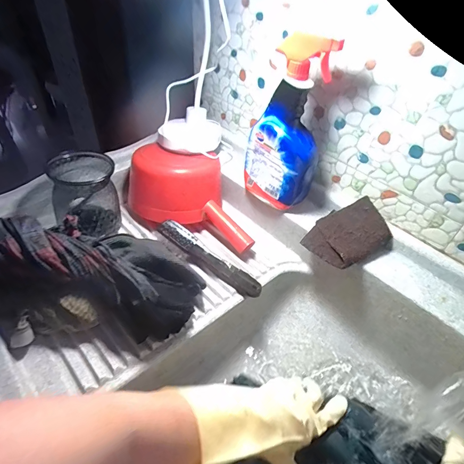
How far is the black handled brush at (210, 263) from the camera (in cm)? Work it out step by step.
Edge pixels: (161, 223), (259, 295)
True size across the view ≈ 20.4 cm
Size in pixels = √((259 − 161)² + (295 − 223)²) = 122 px
Focal length ≈ 320 px
Distance = focal length × true size / size in pixels = 320 × 20.4 / 122 = 53.5 cm
